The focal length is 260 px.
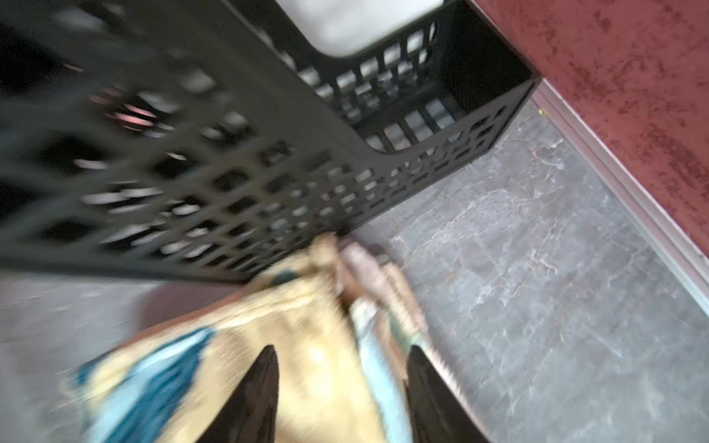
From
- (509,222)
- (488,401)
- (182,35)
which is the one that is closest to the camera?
(182,35)

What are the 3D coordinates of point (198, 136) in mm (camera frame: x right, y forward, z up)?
(-49, 80, 25)

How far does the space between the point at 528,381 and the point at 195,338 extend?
24.8 centimetres

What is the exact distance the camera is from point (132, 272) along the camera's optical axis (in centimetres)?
12.4

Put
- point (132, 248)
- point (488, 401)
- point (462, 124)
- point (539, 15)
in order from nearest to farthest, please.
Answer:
1. point (132, 248)
2. point (462, 124)
3. point (488, 401)
4. point (539, 15)

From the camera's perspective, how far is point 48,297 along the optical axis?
0.880ft

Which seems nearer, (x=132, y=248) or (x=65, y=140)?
(x=65, y=140)

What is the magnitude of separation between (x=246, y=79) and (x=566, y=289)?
0.859 ft

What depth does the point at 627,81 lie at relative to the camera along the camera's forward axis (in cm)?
24.7

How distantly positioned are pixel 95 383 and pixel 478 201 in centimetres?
32.6

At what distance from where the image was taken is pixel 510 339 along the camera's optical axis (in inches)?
8.38

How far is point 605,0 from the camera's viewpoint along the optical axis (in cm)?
23.3

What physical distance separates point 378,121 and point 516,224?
154 millimetres

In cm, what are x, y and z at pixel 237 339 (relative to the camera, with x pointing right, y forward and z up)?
(-8.3, 18.4, -7.7)

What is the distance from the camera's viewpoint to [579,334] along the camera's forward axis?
209 mm

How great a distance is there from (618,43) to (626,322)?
22.4cm

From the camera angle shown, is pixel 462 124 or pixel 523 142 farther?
pixel 523 142

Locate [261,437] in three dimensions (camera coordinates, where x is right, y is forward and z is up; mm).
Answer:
(-23, 65, -50)

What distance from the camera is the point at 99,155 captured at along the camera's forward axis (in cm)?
7.4

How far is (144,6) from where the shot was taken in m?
0.049

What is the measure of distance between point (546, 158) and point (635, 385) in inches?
6.77

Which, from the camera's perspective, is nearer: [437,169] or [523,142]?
[437,169]

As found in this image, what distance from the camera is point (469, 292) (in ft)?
0.736
